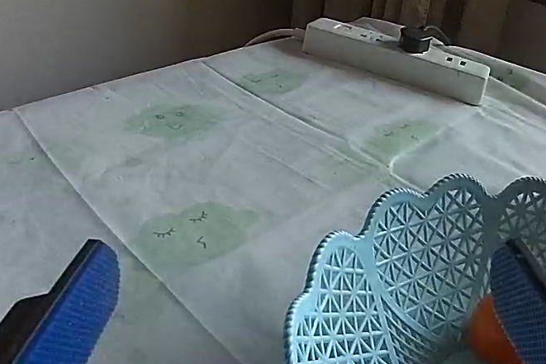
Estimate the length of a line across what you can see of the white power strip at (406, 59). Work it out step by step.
True size ≈ 18.5 cm
Edges: (307, 28), (486, 84)
Size in the image = sqrt((486 - 307)^2 + (84 - 28)^2) = 188 px
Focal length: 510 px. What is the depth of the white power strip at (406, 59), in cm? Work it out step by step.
Depth = focal length * true size / size in the image = 510 * 18.5 / 188 = 50.2 cm
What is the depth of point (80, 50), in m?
0.658
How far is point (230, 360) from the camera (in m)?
0.184
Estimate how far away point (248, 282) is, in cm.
22.4
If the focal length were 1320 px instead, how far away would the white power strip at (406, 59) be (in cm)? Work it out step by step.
Depth = focal length * true size / size in the image = 1320 * 18.5 / 188 = 129.9 cm
